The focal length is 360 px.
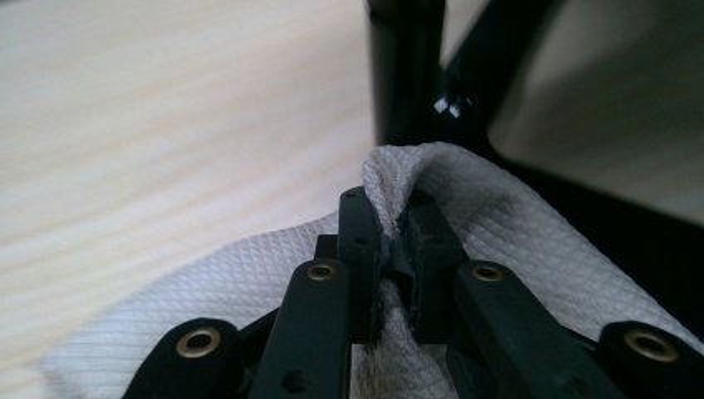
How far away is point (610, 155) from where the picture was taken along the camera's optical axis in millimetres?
133

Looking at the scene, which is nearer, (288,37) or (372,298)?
(372,298)

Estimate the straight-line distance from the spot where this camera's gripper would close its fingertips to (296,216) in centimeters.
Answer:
3.7

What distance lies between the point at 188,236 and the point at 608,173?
15.7 cm

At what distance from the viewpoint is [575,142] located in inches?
5.44

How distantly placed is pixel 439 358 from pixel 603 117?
0.124 m

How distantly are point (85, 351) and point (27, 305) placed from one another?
0.194 ft

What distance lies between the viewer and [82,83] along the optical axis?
0.196 metres

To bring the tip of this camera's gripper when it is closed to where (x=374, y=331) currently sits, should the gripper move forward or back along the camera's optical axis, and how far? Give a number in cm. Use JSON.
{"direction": "back", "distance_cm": 3.1}

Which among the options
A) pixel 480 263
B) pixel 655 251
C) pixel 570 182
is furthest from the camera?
pixel 570 182

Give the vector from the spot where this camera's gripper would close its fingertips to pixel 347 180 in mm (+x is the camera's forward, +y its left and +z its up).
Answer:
(28, 11, 15)

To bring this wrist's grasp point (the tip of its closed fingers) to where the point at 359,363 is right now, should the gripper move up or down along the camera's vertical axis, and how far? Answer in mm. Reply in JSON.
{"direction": "down", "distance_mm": 31}

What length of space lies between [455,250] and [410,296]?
16 millimetres

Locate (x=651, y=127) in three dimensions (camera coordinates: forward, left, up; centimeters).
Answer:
(13.8, -11.6, 2.8)

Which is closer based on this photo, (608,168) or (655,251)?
(655,251)

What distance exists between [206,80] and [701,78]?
0.222 metres

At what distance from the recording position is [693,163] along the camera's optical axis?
5.04 inches

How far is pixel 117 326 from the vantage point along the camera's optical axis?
0.096 meters

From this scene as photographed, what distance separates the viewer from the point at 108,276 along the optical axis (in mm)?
131

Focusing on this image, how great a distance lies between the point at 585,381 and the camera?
0.047 meters

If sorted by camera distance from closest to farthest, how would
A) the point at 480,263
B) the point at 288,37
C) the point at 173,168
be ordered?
the point at 480,263, the point at 173,168, the point at 288,37

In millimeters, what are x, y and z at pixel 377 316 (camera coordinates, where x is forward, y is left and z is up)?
(84, -6, -27)

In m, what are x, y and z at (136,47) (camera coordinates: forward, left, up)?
(0.208, 0.125, 0.089)

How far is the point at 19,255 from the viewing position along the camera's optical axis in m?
0.142

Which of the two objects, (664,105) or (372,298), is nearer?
(372,298)

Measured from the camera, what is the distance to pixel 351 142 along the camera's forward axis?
15.1 centimetres

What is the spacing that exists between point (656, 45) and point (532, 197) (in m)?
0.124
